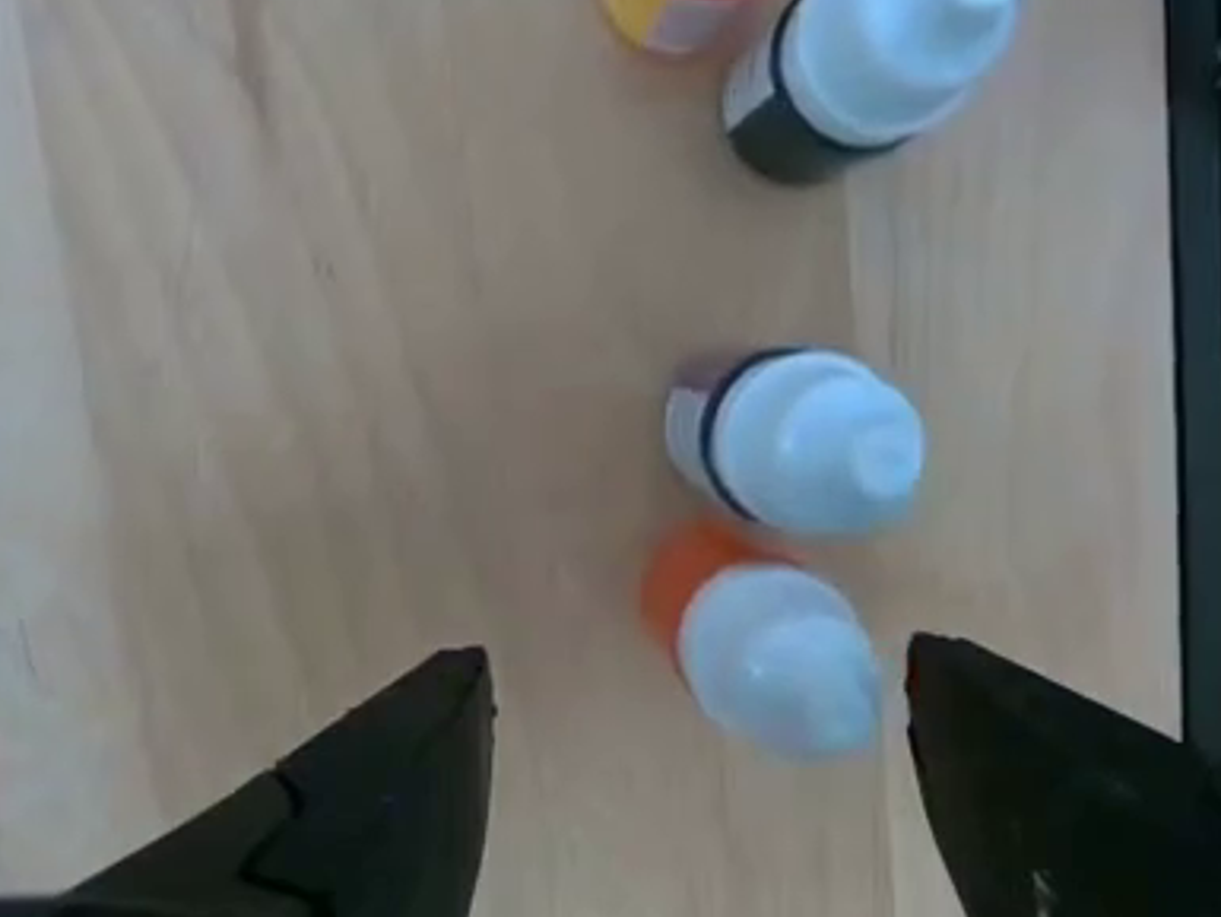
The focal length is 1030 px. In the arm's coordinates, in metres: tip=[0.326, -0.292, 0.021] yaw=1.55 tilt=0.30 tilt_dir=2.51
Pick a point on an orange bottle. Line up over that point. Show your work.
Orange bottle: at (772, 652)
Spot straight below the gripper: (693, 667)
Offset right in the image ≈ 0.003 m
Offset up in the image ≈ 0.006 m
Image right, in the arm's axes = (cos(yaw), sin(yaw)) = (cos(1.55), sin(1.55)) = (0.021, 1.000)
Image up, in the arm's axes = (-sin(yaw), cos(yaw)) = (-1.000, 0.021)
Move = offset right · image right + offset up · image up = 0.003 · (0.021, 1.000) + 0.006 · (-1.000, 0.021) = (-0.006, 0.003) m
Target = tip + move = (0.326, -0.292) + (-0.006, 0.003) = (0.320, -0.289) m
Length of the move = √((-0.006)² + 0.003²) = 0.007 m
Lined up to begin with (within 0.02 m)? 0.007 < 0.02, so yes
